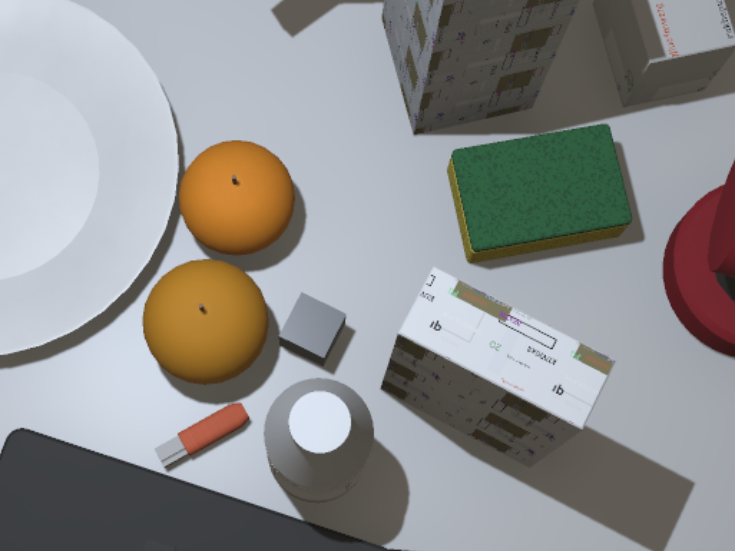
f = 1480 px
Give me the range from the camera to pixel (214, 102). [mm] 886 mm
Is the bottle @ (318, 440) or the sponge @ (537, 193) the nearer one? the bottle
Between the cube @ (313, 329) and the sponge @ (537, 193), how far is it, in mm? 150 mm
